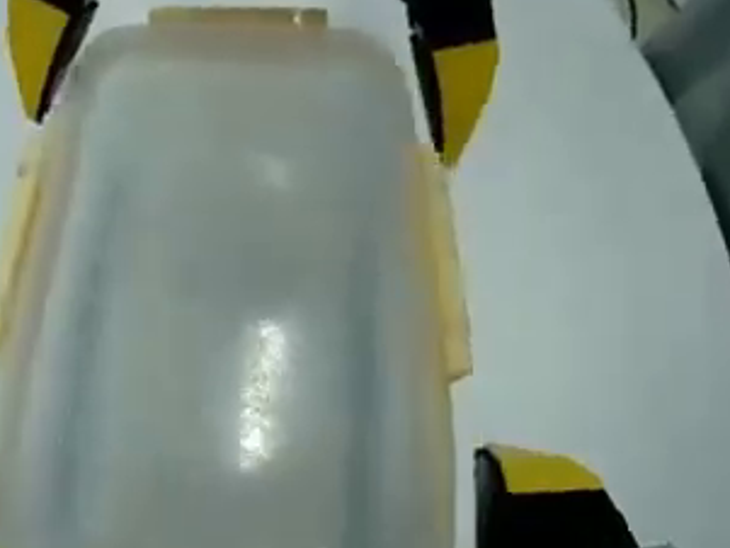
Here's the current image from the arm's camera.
Prompt: From where this photo was taken, how far away is point (217, 289)? In cm, please.
Response: Around 15.5 cm

Prompt: Estimate the distance from the camera to point (389, 47). In cm, please.
Response: Around 26.4 cm

Prompt: So how much further back is point (527, 44) than point (464, 391), then? In cm, please.
Response: Around 10.2 cm

Prompt: So how far away from us is point (605, 406) in this picture? In cm, please.
Response: Around 20.3 cm

Prompt: Find the depth of point (612, 217). In cm, please.
Response: Around 24.7 cm

